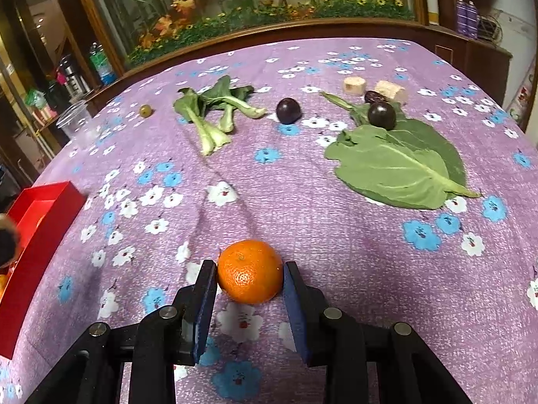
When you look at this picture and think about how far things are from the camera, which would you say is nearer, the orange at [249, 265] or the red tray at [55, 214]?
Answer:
The orange.
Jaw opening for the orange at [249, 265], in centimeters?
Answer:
3.1 cm.
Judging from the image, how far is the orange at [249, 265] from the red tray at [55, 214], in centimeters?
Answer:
24.2 cm.
